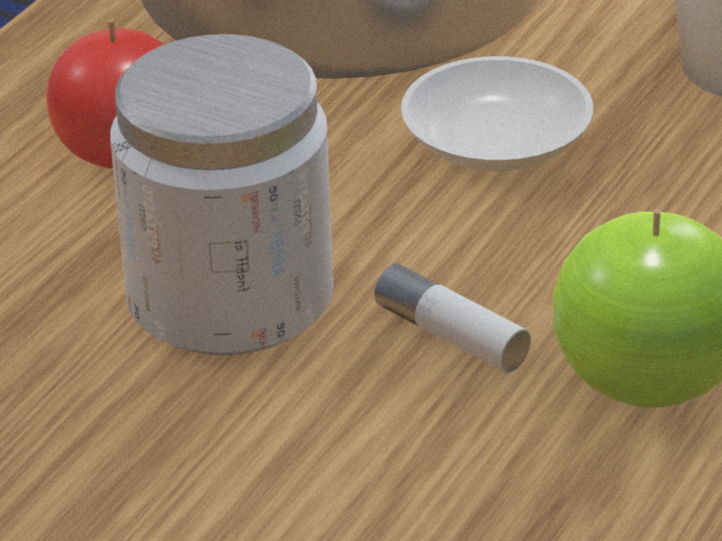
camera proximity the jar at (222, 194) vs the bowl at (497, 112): the jar
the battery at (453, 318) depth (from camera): 1003 mm
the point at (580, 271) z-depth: 955 mm
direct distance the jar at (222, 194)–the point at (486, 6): 260 mm
